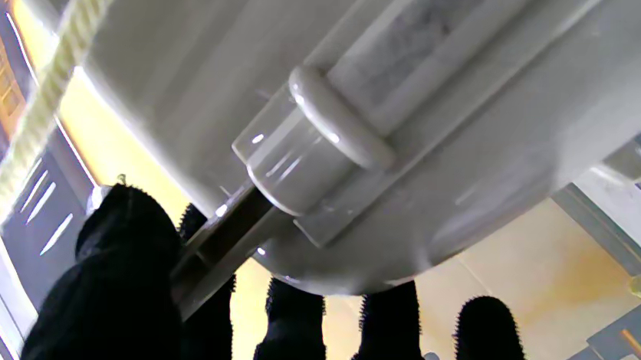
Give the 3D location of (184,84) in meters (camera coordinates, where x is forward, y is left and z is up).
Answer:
(0.077, 0.025, 0.017)

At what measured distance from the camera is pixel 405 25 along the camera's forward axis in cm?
6.9

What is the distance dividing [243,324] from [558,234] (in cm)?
28.2

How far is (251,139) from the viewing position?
0.07 m

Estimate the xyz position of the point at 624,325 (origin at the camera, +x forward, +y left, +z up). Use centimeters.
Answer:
(31.5, -22.3, -10.7)

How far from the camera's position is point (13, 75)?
0.61m

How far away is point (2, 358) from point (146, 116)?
2.078ft

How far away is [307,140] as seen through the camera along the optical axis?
6.9 centimetres

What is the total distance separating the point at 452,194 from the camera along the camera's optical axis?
0.260 ft

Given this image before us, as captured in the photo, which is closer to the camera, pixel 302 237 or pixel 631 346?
pixel 302 237

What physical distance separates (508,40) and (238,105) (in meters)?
0.05

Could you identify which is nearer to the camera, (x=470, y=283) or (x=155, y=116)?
(x=155, y=116)

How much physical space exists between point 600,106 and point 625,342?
325 mm

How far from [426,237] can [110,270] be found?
0.06 meters

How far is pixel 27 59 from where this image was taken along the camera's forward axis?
60.2 centimetres

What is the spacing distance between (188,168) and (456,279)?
32.5cm

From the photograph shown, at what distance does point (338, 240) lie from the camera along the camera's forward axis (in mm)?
80

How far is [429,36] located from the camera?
69mm

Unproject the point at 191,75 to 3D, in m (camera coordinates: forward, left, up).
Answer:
(0.076, 0.024, 0.019)

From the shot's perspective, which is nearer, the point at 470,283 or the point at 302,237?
the point at 302,237

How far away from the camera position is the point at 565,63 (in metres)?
0.07
